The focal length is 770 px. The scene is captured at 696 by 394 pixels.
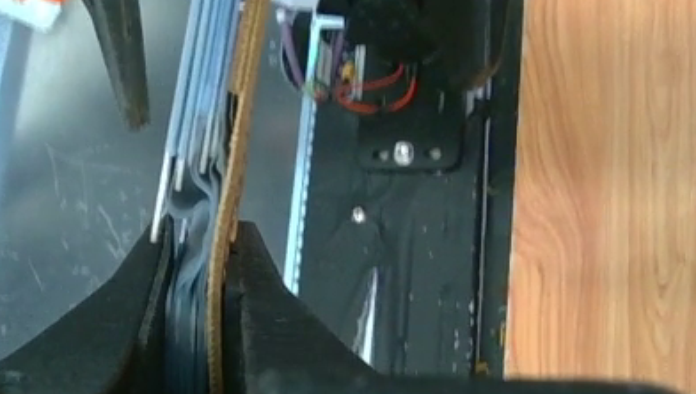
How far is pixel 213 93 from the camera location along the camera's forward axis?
0.11 m

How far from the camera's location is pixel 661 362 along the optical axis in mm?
431

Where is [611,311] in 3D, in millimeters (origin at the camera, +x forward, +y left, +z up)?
(445, -141, -61)

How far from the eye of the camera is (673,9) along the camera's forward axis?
1.531ft

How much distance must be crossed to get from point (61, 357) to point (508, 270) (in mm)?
415

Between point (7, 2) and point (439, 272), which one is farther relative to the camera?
point (7, 2)

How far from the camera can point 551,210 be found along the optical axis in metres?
0.47

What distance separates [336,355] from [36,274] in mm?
593

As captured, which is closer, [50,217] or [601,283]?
[601,283]

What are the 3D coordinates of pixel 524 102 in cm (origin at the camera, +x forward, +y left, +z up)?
(48.9, -10.7, 6.0)

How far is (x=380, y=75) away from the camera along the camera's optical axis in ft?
1.71

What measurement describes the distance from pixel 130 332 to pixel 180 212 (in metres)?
0.03

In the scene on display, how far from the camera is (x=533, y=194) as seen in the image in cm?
47.5

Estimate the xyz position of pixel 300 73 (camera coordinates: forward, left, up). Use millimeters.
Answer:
(556, 36, 91)

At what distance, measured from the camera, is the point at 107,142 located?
61.7 cm

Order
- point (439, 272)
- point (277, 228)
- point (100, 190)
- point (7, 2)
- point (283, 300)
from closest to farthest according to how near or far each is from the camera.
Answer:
1. point (283, 300)
2. point (439, 272)
3. point (277, 228)
4. point (100, 190)
5. point (7, 2)

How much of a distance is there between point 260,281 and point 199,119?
26 mm

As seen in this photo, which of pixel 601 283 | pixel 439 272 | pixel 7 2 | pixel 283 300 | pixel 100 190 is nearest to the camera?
pixel 283 300

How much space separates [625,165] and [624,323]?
0.289 feet

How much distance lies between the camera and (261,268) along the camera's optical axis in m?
0.11

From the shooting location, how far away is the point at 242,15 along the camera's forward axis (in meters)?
0.12

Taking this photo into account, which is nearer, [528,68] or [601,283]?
[601,283]

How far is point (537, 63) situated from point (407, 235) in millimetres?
134
